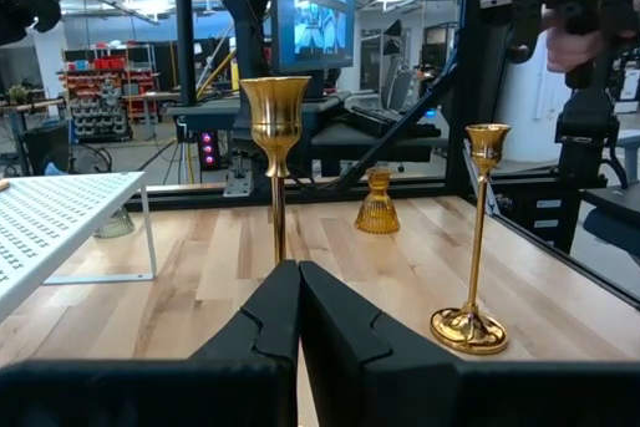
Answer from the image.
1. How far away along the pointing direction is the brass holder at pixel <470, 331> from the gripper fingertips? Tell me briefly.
The brass holder at pixel <470, 331>: 21.6 centimetres.
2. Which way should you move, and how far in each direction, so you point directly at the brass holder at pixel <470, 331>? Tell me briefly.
That's 18.4 centimetres to the right and 18.2 centimetres down.
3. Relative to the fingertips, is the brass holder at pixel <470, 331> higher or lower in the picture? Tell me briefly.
In the picture, the brass holder at pixel <470, 331> appears lower than the fingertips.
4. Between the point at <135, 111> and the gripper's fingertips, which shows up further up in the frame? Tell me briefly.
In the frame, the point at <135, 111> appears further up.
